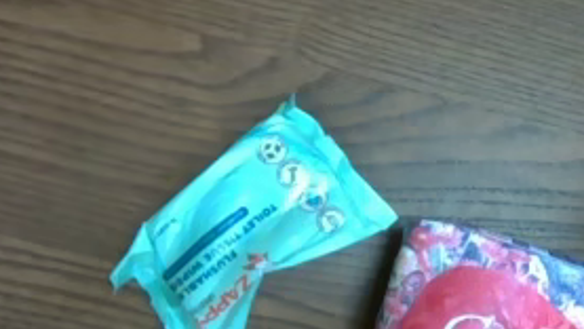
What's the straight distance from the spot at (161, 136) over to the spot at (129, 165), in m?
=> 0.021 meters
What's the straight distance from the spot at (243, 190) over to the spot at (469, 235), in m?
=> 0.110 meters
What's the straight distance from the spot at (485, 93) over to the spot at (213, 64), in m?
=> 0.145 meters
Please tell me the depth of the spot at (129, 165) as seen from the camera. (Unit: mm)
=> 369 millimeters
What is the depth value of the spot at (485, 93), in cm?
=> 36.7 centimeters
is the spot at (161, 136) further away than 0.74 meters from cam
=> Nope
